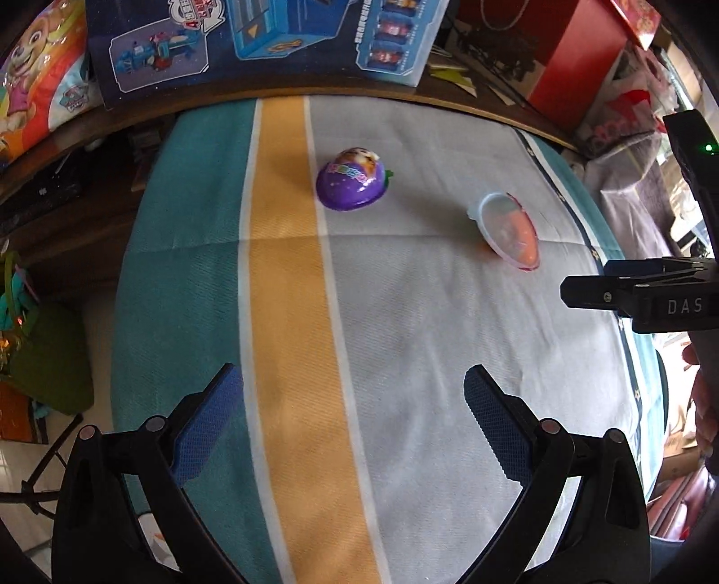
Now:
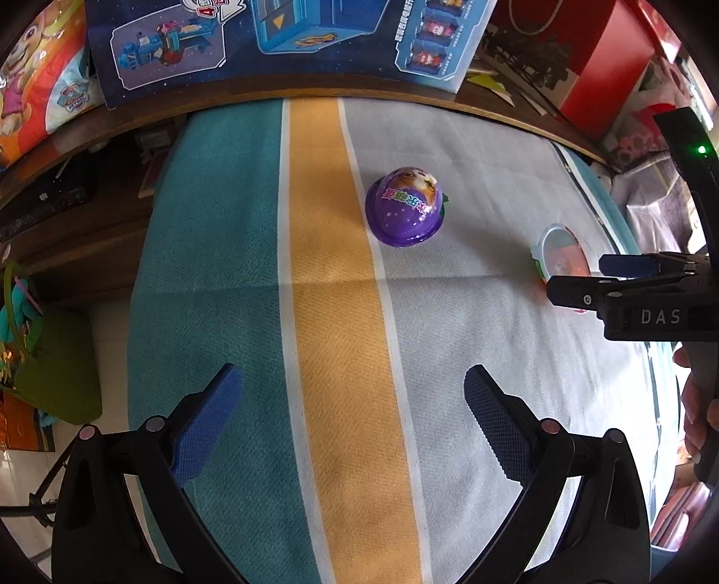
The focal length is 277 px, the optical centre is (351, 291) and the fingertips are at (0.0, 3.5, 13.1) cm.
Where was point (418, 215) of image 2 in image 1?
[358, 184]
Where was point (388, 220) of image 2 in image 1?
[333, 190]
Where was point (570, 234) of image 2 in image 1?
[513, 200]
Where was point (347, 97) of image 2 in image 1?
[313, 94]
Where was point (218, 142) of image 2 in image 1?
[199, 137]
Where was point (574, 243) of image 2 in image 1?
[517, 208]
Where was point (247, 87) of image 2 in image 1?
[227, 89]
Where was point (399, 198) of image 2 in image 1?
[341, 171]
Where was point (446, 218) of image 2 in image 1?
[390, 189]
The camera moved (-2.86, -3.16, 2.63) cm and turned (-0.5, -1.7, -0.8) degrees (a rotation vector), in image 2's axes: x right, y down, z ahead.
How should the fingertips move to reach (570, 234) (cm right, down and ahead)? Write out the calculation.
Match in image 1: (513, 200)
Lens distortion: too large to triangulate
Estimated depth ≈ 15.1 cm
Right of the camera ≈ 15.9 cm
Down from the camera ≈ -4.2 cm
Offset = (right, down, depth) - fingertips = (15.9, -4.2, 15.1) - (0.0, 3.5, 13.1) = (15.9, -7.7, 2.0) cm
Would the fingertips close on that exact spot? no
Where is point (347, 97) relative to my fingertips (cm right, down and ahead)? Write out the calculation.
Match in image 1: (313, 94)
Lens distortion: too large to triangulate
Estimated depth ≈ 22.4 cm
Right of the camera ≈ -0.4 cm
Down from the camera ≈ -19.2 cm
Offset = (right, down, depth) - fingertips = (-0.4, -19.2, 22.4) - (0.0, 3.5, 13.1) = (-0.4, -22.7, 9.3) cm
Would the fingertips close on that exact spot? no
